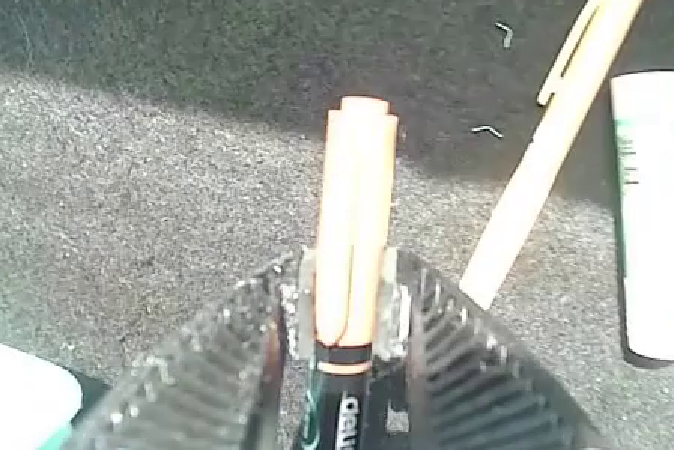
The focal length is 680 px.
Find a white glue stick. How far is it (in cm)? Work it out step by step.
Pixel: (661, 262)
Edges: (649, 73), (667, 359)
Apparent size = √((667 - 649)² + (359 - 73)²) = 287 px
Real size ≈ 9.0 cm
Depth = focal length · real size / apparent size = 680 · 9.0 / 287 = 21.3 cm
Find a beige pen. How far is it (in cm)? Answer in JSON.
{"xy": [590, 48], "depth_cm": 21.5}
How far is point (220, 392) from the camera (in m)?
0.096
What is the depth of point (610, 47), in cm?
21.4
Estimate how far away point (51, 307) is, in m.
0.234
